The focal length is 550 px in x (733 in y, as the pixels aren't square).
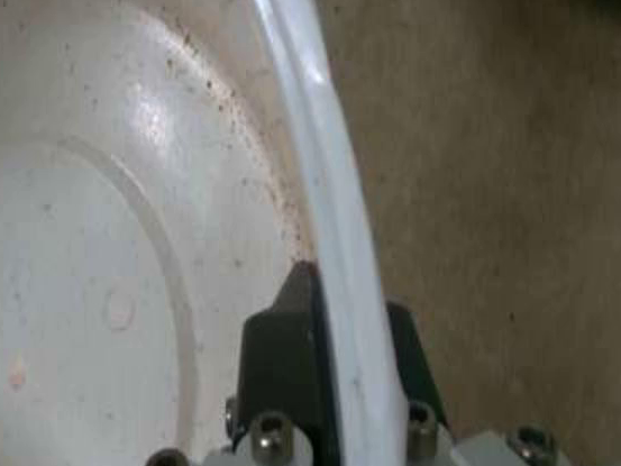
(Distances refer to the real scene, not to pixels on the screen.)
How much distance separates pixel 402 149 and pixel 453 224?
97 millimetres

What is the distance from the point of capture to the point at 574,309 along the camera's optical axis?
661 millimetres

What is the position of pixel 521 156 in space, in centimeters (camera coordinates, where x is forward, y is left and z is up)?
(68.3, -25.5, 6.9)

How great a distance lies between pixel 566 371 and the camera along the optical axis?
662 millimetres

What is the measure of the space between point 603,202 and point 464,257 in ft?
0.526

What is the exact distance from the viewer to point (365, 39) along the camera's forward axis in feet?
2.452

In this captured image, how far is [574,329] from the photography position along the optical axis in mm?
661

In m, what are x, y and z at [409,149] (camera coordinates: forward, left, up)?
(0.727, -0.128, 0.081)

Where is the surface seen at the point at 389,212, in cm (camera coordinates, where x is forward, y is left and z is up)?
(73.7, -10.3, 2.0)

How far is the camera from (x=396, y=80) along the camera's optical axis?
0.734 meters

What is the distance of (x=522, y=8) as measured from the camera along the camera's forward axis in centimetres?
68.6

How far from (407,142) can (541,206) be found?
0.566 feet

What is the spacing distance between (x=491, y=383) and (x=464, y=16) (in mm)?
347

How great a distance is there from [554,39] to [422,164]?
0.609ft

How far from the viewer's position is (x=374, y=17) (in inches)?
29.27

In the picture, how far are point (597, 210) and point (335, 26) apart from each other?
370 mm

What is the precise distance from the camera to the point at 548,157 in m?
0.674

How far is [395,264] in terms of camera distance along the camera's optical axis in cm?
73.4
